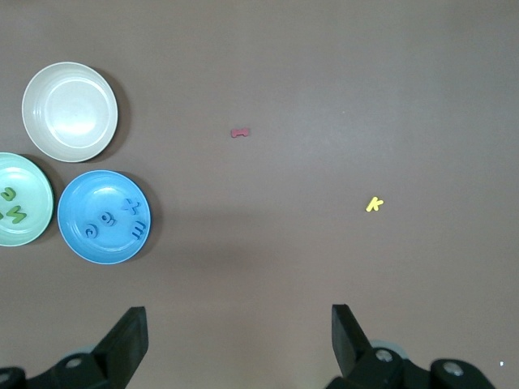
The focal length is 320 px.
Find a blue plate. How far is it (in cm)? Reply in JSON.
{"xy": [103, 210], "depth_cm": 66.3}
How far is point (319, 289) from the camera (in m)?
0.66
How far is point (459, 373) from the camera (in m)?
0.09
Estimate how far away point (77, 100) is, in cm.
64.5
